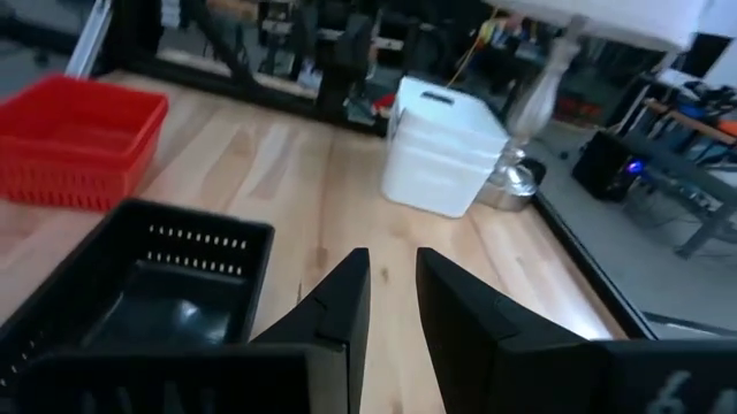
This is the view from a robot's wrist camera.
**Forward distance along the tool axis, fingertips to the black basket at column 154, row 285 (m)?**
0.143 m

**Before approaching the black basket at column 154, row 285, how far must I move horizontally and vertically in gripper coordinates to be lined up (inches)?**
6.6 in left, then 3.8 in down

